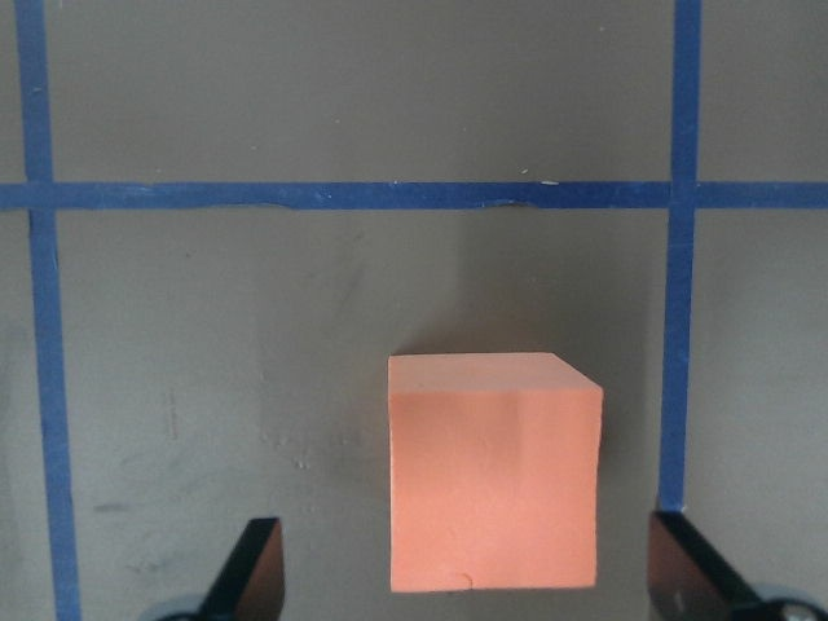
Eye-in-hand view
Distance from the jaw tips to the orange block along the approach axis?
The orange block is 1.2 centimetres ahead.
How far to the left or right of where the gripper is pointing is the orange block?
From here, 1.0 centimetres to the right.
